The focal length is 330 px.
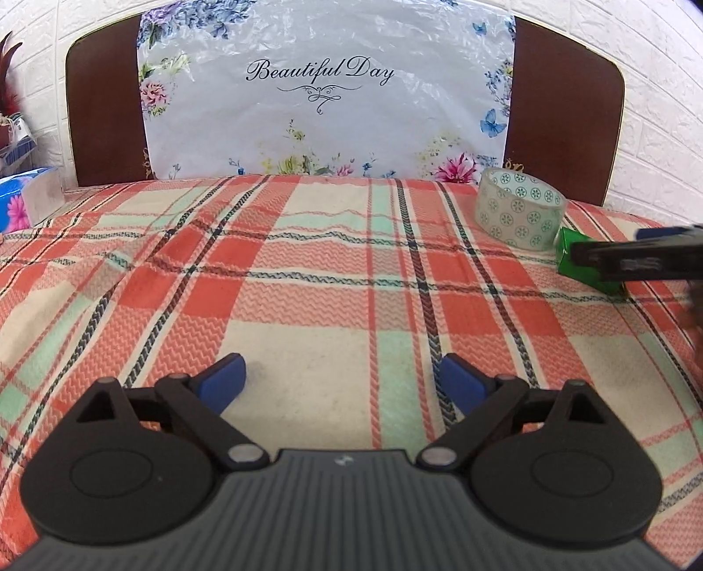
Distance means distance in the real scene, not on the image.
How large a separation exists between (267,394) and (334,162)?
31.8cm

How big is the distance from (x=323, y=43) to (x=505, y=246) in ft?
0.96

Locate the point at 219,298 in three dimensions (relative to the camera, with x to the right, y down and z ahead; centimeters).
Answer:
(-7.2, 0.8, 18.5)

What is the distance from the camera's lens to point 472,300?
19.2cm

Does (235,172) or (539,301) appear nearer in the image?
(539,301)

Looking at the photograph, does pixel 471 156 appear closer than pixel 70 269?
No

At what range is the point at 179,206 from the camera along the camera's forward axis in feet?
0.94

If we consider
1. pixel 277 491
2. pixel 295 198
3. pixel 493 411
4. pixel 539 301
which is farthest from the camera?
pixel 295 198

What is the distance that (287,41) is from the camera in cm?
29.5

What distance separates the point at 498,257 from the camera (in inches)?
9.27

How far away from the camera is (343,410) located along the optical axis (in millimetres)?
132

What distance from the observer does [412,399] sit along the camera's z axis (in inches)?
5.38

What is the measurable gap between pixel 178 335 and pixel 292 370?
0.221ft

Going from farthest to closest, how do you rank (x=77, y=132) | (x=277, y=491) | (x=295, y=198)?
(x=77, y=132) → (x=295, y=198) → (x=277, y=491)

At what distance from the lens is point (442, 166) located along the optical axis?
381 mm

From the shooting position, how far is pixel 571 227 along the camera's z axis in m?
0.29

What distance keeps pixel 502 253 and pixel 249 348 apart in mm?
203

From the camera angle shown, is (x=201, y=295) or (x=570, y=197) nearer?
(x=201, y=295)

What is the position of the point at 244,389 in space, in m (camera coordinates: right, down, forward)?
(-0.043, 0.047, 0.137)

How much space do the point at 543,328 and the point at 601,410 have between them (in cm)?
12.7

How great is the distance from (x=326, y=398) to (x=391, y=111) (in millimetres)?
333

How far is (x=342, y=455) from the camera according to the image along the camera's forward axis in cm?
6.2

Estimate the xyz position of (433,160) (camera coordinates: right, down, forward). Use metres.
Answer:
(0.114, -0.154, 0.378)
